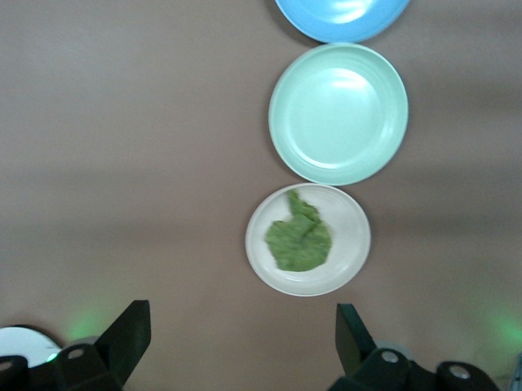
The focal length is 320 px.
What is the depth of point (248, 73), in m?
0.46
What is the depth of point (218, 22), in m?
0.43
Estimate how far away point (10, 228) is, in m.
0.52
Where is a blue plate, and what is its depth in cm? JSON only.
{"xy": [342, 19], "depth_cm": 42.8}
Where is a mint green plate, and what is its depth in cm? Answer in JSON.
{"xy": [338, 114], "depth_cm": 46.7}
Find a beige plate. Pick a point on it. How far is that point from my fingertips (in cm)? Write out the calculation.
Where the fingertips would meet: at (243, 318), depth ≈ 16.4 cm
Beige plate: at (351, 239), depth ≈ 52.6 cm
Forward = object depth − fingertip depth = 52.6 − 16.4 = 36.2 cm
Right of the fingertips ≈ 15.6 cm
Down from the fingertips ≈ 0.6 cm
Total distance = √(forward² + right² + down²) = √(36.2² + 15.6² + 0.6²) = 39.4 cm
